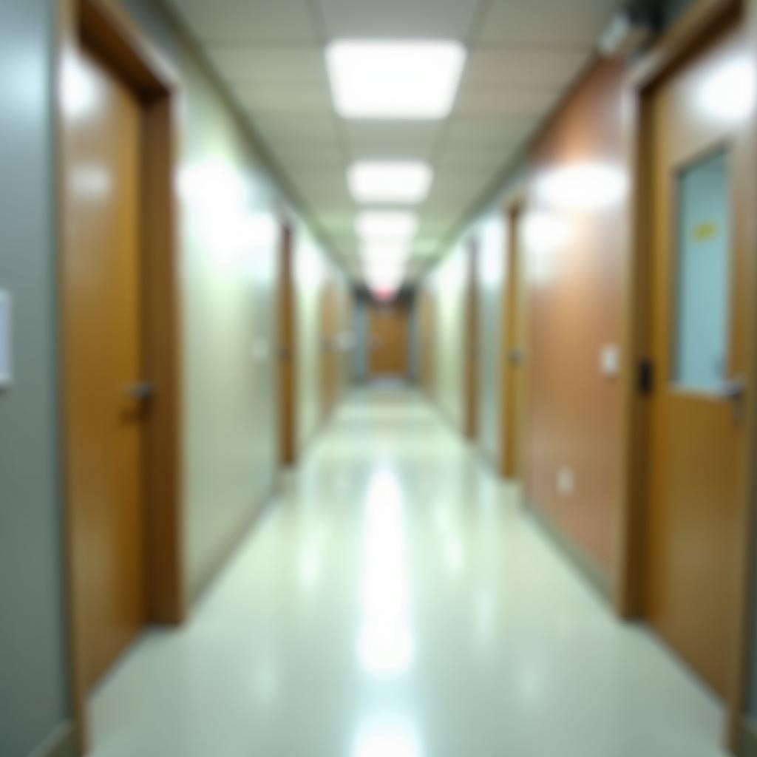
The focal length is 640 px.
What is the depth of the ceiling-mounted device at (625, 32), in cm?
253.9
